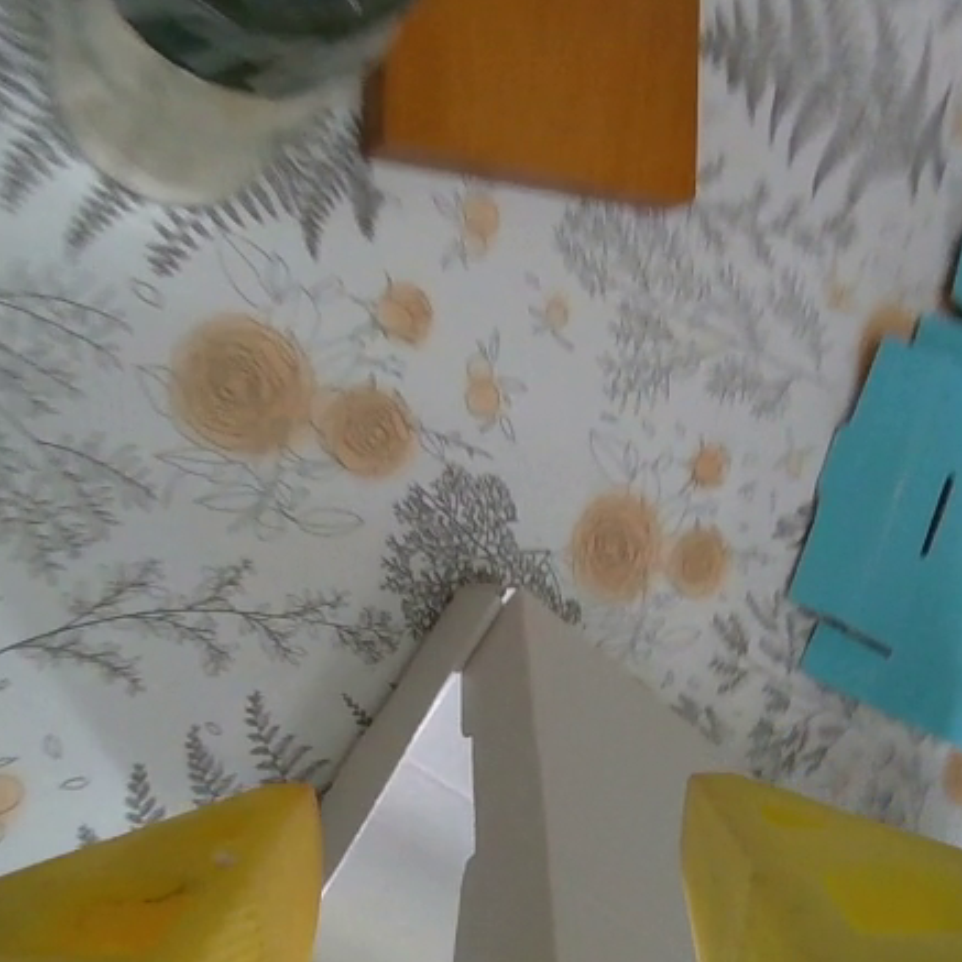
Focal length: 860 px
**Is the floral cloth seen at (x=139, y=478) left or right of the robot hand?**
Left

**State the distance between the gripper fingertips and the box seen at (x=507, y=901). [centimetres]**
10.7 cm

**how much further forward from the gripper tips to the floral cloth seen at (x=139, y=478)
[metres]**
0.149 m

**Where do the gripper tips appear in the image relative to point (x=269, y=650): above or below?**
Below

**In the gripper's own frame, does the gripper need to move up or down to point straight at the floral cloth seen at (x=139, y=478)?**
Down

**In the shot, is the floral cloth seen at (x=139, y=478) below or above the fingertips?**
Above

